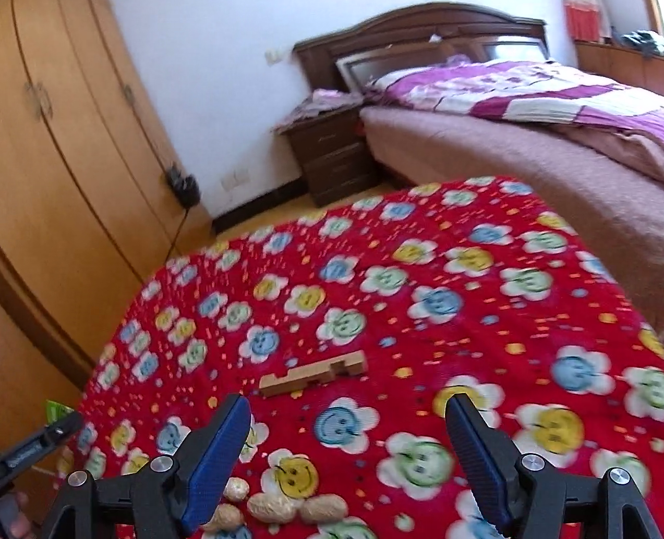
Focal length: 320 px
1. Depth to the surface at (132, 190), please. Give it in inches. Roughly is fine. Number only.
41
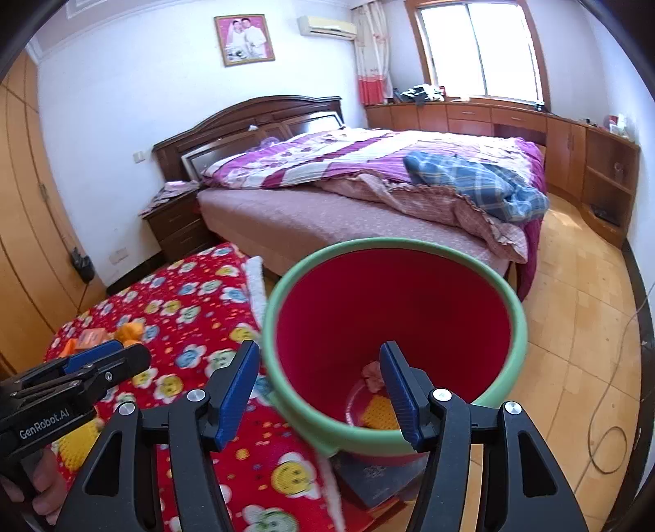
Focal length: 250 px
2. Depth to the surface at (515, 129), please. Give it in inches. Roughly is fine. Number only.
63
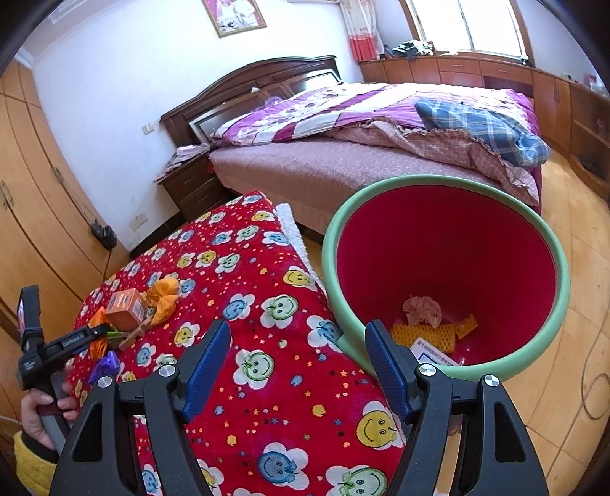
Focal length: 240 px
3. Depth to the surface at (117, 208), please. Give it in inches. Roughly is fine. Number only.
62
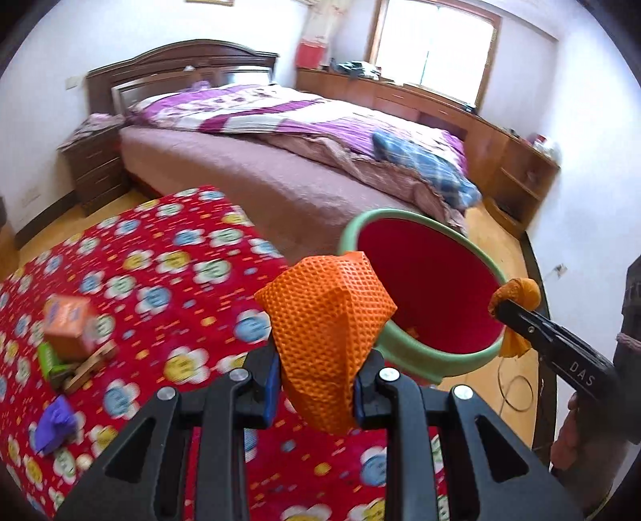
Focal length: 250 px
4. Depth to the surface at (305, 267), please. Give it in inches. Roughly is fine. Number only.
4
